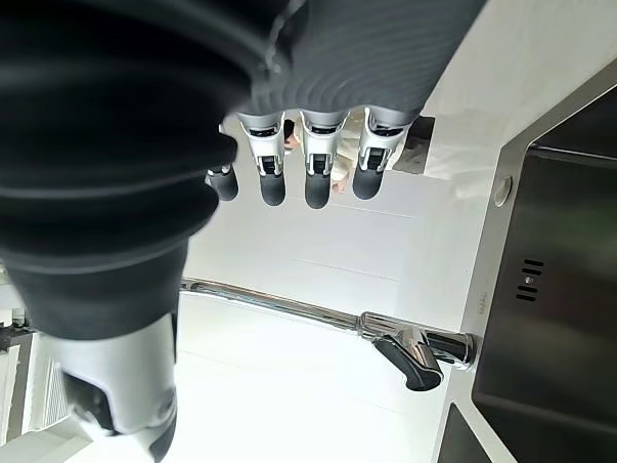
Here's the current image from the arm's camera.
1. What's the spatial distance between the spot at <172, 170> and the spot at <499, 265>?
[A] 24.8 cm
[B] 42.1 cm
[B] 42.1 cm
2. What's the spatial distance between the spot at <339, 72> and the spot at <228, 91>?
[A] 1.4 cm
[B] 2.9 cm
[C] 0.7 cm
[B] 2.9 cm
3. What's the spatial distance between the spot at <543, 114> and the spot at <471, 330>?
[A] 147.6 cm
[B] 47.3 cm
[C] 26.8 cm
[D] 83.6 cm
[C] 26.8 cm
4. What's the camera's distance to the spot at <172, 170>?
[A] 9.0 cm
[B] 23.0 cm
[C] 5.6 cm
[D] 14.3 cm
[C] 5.6 cm
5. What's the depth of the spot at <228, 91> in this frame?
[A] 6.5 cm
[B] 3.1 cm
[A] 6.5 cm
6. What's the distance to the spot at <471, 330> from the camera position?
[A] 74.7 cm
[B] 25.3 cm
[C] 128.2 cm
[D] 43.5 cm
[D] 43.5 cm
